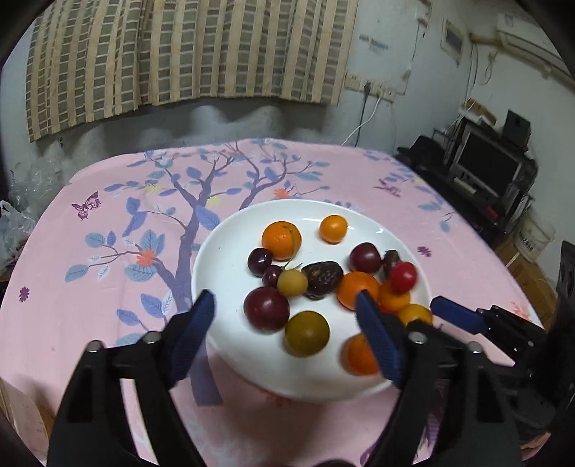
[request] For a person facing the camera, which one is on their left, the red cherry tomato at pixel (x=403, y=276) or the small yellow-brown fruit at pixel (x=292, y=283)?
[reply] The red cherry tomato
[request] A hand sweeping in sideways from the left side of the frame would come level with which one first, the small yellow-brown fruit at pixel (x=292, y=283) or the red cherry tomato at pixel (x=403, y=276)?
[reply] The small yellow-brown fruit
